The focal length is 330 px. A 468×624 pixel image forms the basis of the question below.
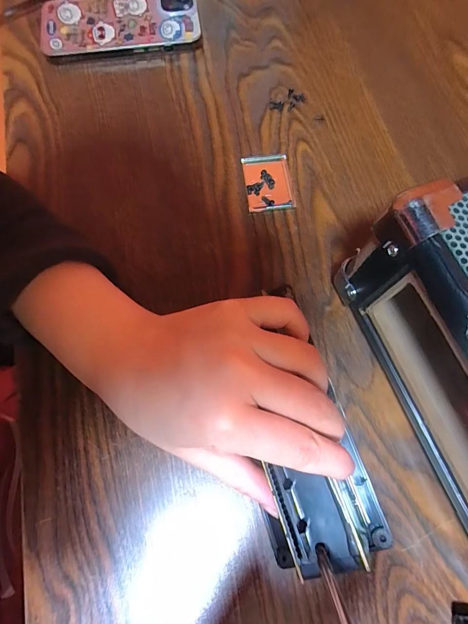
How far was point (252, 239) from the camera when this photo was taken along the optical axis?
256mm

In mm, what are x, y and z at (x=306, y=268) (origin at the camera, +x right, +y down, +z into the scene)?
(55, -33, 247)

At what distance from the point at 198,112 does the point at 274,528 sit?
0.331 m

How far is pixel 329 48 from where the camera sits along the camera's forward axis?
0.322 m

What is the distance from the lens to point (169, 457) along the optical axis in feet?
0.686

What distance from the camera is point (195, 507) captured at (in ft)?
0.657

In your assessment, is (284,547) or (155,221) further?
(155,221)

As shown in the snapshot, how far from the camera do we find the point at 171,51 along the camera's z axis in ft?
1.030

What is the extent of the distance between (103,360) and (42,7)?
386 millimetres

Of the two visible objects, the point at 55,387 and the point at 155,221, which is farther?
the point at 155,221

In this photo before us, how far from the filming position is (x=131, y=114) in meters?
0.303

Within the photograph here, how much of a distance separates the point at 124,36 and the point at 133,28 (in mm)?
13

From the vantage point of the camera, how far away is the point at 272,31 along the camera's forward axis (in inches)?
12.34

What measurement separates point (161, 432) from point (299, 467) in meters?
0.062

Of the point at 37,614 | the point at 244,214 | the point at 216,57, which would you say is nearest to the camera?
the point at 37,614

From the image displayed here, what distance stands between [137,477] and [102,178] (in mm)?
235

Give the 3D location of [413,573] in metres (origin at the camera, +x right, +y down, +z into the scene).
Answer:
(0.104, 0.152, 0.190)

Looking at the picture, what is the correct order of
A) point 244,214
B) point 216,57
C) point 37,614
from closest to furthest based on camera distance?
point 37,614 < point 244,214 < point 216,57

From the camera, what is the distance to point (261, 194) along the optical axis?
266 millimetres

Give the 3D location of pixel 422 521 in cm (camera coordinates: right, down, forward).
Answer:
(11.4, 12.7, 19.8)

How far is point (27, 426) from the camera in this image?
21.9 cm

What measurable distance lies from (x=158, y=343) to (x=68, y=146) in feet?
0.790
